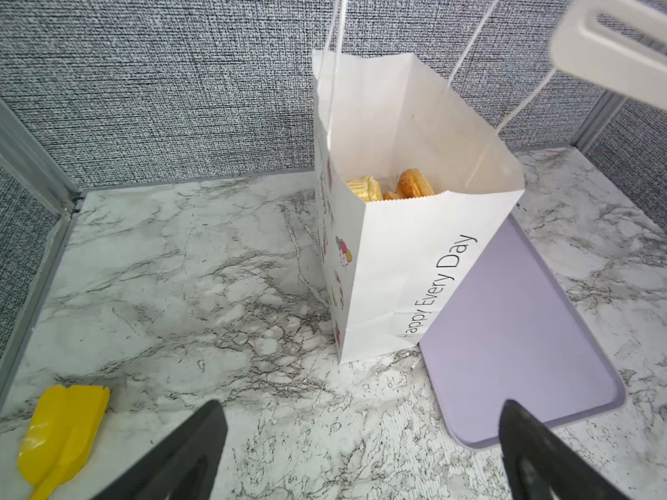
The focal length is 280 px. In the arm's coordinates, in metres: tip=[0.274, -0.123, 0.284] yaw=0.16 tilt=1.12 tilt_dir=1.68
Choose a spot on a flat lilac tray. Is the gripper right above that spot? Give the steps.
Flat lilac tray: at (518, 329)
Going straight down, the gripper lands at: (332, 464)
Offset right in the picture ≈ 0.275 m
Offset up in the picture ≈ 0.154 m
Picture right, in the arm's axes = (cos(yaw), sin(yaw)) = (cos(0.16), sin(0.16)) = (0.987, 0.159)
Picture up, in the arm's axes = (-sin(yaw), cos(yaw)) = (-0.159, 0.987)
Move = offset right * picture right + offset up * picture up = 0.275 * (0.987, 0.159) + 0.154 * (-0.159, 0.987) = (0.247, 0.196) m
New position = tip + move = (0.274, -0.123) + (0.247, 0.196) = (0.521, 0.073) m
Distance to move = sqrt(0.247^2 + 0.196^2) = 0.315 m
Lined up (within 0.02 m)? 0.315 >= 0.02, so no
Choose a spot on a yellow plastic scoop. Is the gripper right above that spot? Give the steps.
Yellow plastic scoop: at (60, 432)
Going straight down, the gripper lands at: (332, 464)
Offset right in the picture ≈ -0.292 m
Offset up in the picture ≈ 0.029 m
Picture right, in the arm's axes = (cos(yaw), sin(yaw)) = (cos(0.16), sin(0.16)) = (0.987, 0.159)
Picture up, in the arm's axes = (-sin(yaw), cos(yaw)) = (-0.159, 0.987)
Move = offset right * picture right + offset up * picture up = -0.292 * (0.987, 0.159) + 0.029 * (-0.159, 0.987) = (-0.293, -0.018) m
New position = tip + move = (0.274, -0.123) + (-0.293, -0.018) = (-0.019, -0.141) m
Distance to move = sqrt((-0.293)^2 + (-0.018)^2) = 0.294 m
Lined up (within 0.02 m)? 0.294 >= 0.02, so no
